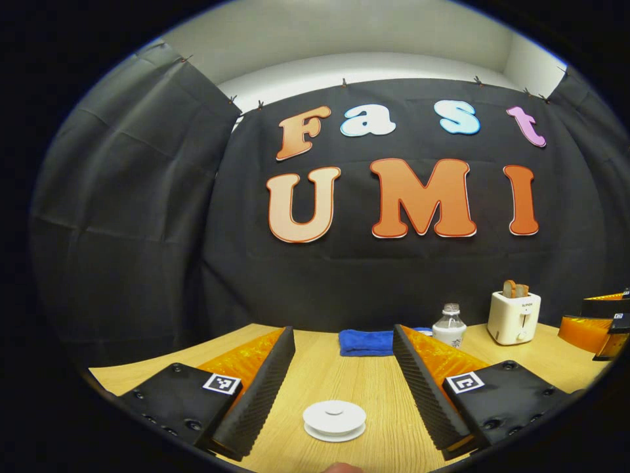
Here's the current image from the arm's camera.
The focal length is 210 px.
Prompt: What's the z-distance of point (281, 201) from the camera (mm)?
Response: approximately 877 millimetres

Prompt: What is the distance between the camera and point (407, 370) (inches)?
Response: approximately 4 inches

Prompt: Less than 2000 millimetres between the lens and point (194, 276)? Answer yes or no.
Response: yes

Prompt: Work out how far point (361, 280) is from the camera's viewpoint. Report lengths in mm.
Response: approximately 704 millimetres

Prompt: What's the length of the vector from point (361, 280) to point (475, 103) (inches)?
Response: approximately 43 inches

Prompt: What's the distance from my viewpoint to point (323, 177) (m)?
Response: approximately 0.82 metres

